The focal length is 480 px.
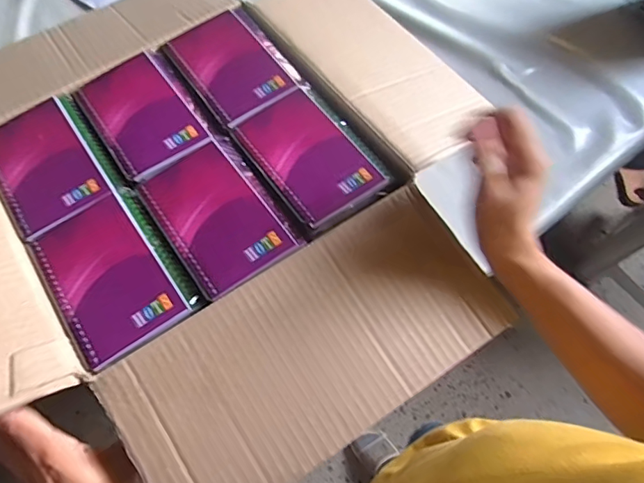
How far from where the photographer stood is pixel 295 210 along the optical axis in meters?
0.406

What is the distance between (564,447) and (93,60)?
526 mm

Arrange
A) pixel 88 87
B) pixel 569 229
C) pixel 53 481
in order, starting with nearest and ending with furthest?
1. pixel 53 481
2. pixel 88 87
3. pixel 569 229

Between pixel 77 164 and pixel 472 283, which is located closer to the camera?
pixel 472 283

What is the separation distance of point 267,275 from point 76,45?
0.356 meters

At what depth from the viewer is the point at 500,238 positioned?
14.36 inches

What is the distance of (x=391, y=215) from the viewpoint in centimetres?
40.0

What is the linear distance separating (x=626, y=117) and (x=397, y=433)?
3.520ft

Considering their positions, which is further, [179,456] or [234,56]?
[234,56]

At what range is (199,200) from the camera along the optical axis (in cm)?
41.0

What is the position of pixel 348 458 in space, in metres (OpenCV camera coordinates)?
(0.078, 0.652, 1.454)

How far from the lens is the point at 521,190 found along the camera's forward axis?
1.151 feet

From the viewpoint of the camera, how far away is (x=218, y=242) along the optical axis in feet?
1.289

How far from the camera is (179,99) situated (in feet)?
1.529

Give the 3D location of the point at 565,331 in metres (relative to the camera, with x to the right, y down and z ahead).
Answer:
(0.189, 0.070, 0.375)

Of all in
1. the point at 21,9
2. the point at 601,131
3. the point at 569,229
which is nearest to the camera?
the point at 601,131

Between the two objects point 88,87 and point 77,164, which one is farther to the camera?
point 88,87

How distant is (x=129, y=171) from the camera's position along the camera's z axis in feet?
1.417

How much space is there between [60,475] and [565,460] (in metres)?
0.318

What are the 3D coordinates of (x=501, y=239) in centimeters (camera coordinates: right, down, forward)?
(13.5, -0.1, 36.5)

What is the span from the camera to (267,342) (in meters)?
0.364

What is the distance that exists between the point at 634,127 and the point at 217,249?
79.2cm

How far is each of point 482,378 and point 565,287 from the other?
4.263 feet
